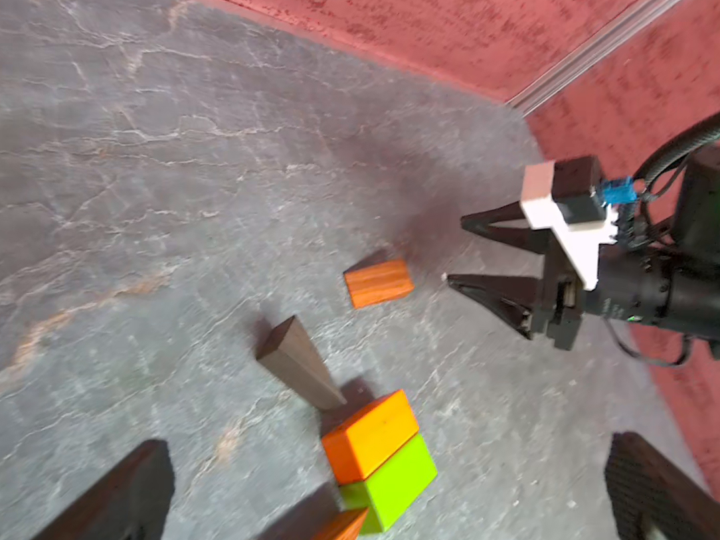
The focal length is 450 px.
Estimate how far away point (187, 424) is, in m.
0.252
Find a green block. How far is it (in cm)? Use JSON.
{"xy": [397, 483], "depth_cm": 29.2}
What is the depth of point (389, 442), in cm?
30.2
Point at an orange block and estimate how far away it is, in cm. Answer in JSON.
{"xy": [362, 444], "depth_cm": 28.8}
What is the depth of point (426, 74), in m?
0.675
